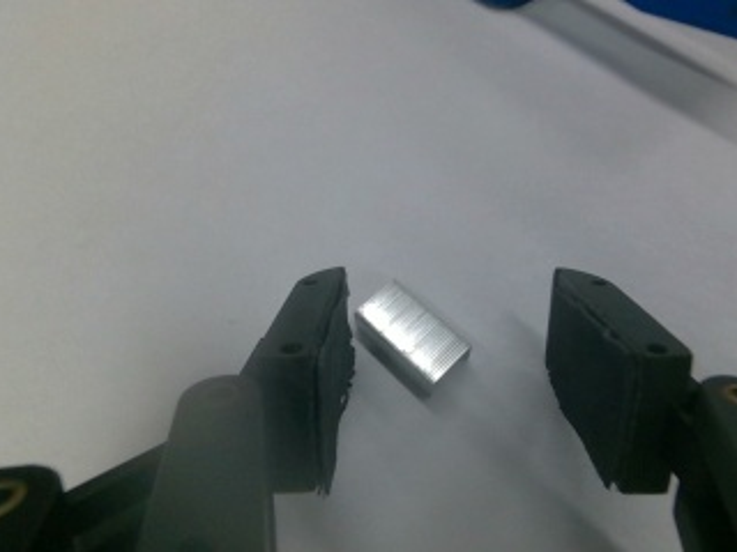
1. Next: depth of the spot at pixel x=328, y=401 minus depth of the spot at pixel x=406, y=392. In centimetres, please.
-3.5
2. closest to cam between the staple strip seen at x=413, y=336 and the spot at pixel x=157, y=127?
staple strip seen at x=413, y=336
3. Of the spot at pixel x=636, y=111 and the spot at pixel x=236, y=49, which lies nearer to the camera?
spot at pixel x=636, y=111
